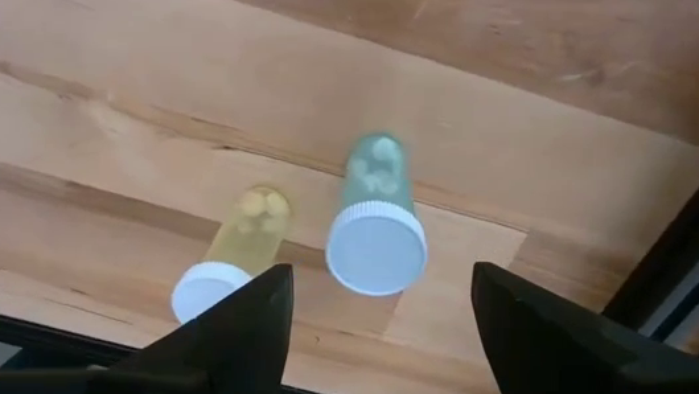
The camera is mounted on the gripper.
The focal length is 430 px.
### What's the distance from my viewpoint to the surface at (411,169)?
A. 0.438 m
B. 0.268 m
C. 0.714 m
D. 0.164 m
D.

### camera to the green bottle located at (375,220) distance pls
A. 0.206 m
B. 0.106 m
B.

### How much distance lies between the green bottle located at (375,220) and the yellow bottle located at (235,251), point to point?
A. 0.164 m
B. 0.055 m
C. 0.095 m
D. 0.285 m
B.

